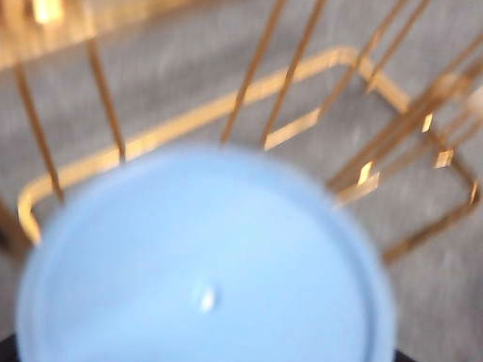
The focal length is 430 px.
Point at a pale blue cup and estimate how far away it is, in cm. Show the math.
Position in the image: (205, 308)
Edges: (19, 297), (390, 297)
Apparent size = 390 − 19 = 371 px
True size ≈ 6.1 cm
Distance = focal length × true size ÷ apparent size = 430 × 6.1 ÷ 371 = 7.1 cm
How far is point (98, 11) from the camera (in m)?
0.070
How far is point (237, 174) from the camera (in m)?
0.082
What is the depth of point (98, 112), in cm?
25.3
